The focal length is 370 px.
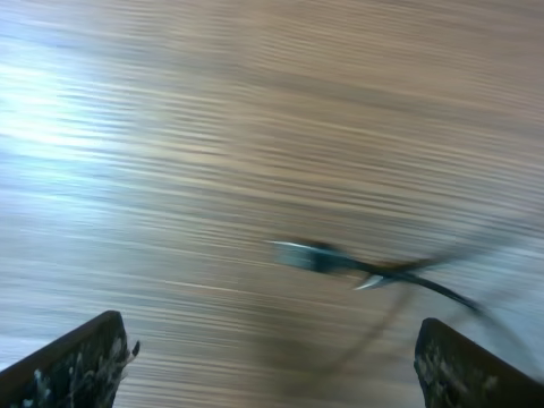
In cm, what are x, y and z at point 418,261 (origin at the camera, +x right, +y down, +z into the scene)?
(7.3, 2.8, 18.2)

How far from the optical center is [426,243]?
18.2 cm

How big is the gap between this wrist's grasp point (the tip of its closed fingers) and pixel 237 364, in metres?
0.090

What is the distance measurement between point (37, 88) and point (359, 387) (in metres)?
0.209

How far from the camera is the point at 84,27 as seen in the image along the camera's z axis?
174mm

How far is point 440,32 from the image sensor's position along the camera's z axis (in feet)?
0.611

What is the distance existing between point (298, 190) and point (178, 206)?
5.8cm

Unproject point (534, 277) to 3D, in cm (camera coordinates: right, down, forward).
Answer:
(13.5, 3.8, 18.6)

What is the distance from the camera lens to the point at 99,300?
0.170m

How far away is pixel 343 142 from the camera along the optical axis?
0.594ft

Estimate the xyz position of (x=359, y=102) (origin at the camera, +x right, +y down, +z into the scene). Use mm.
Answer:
(44, -50, 182)

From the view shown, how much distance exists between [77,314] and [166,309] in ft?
0.132

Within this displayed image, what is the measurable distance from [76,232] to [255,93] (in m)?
0.107

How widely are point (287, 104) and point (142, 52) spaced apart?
7.3cm

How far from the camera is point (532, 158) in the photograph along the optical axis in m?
0.188

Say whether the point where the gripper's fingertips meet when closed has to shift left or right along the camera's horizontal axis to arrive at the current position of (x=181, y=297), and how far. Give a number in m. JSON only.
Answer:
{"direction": "left", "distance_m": 0.042}

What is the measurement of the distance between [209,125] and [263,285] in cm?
8.1

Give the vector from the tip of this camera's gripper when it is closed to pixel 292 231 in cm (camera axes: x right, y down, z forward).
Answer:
(1.0, -2.1, 8.2)

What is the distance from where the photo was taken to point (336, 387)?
0.579ft

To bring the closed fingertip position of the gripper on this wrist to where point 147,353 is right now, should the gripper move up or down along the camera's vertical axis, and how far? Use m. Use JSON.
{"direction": "down", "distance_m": 0.036}

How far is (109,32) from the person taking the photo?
0.174 metres

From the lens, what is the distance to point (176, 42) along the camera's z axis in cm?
17.7
